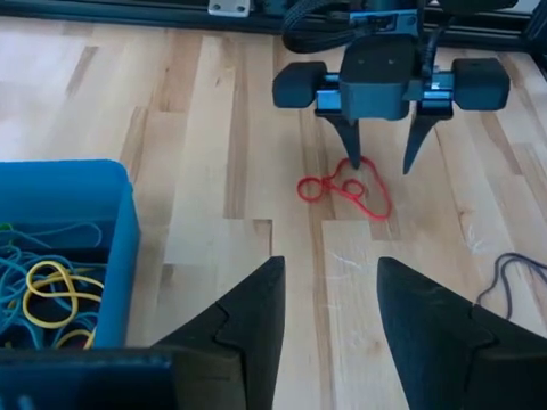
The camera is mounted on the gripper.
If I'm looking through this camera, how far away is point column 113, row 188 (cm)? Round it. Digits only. 29
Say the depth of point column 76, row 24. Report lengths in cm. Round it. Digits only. 47
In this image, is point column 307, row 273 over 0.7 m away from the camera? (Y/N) N.
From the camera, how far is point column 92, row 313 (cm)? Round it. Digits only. 25
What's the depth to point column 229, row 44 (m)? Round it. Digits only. 0.46
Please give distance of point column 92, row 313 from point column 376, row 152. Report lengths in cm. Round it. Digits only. 29
